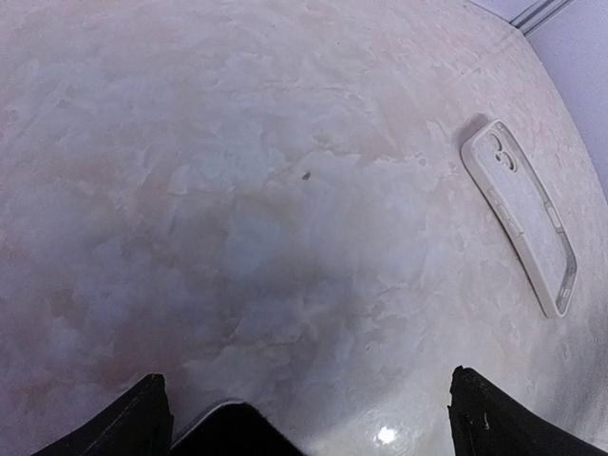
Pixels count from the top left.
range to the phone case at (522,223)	8.1 in
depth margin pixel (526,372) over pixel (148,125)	2.1 in
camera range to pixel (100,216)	4.1 in
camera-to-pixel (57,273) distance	3.6 in
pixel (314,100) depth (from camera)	6.3 in
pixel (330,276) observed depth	5.3 in
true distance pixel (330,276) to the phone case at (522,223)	6.5 in
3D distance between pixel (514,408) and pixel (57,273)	5.6 in
